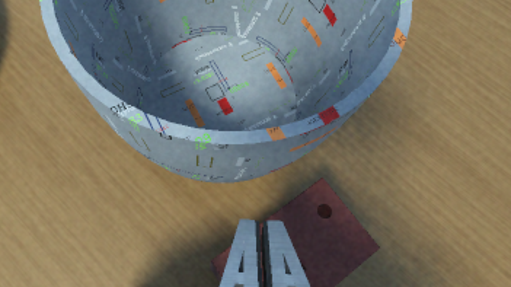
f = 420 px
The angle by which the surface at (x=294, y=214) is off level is 0°.
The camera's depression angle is 69°.
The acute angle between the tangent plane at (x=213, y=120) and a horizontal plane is 0°.
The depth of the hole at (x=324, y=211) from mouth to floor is 0.7 cm.
